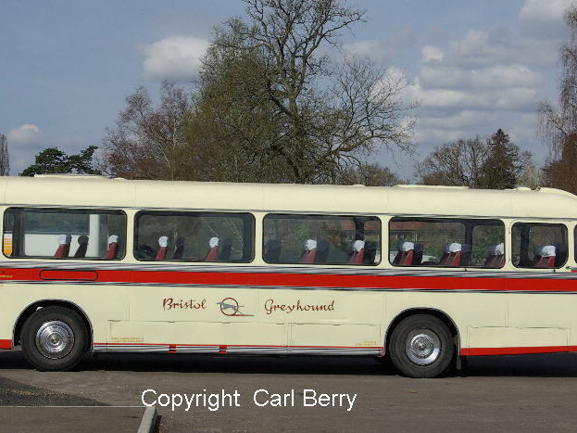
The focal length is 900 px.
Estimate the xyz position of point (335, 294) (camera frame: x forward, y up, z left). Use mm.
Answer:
(14131, -1216, -738)

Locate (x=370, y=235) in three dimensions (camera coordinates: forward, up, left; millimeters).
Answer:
(14414, -295, -1299)

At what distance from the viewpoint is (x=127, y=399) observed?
1162 cm

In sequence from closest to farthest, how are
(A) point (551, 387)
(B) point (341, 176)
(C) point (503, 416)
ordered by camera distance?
(C) point (503, 416), (A) point (551, 387), (B) point (341, 176)

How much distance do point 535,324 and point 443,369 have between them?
5.41ft

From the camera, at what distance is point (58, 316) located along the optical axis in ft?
45.6

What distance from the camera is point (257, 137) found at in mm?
37015

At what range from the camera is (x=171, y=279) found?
13988 mm

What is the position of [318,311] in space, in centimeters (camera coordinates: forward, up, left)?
(1409, -147, -46)

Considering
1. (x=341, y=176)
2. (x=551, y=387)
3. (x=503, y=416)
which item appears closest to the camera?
(x=503, y=416)

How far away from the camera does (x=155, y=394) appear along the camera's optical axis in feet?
39.4

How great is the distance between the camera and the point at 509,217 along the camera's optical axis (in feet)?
48.1

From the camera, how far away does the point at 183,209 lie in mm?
14178

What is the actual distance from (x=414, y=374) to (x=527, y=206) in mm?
3287

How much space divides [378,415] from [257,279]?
379 cm

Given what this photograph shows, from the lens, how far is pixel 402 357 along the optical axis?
14.2 m

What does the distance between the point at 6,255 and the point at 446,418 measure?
7207 mm

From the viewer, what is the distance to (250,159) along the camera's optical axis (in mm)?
37573

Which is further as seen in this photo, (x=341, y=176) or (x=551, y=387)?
(x=341, y=176)

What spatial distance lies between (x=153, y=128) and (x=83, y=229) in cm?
5759

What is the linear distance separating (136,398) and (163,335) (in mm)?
2282

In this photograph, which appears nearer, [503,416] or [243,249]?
[503,416]
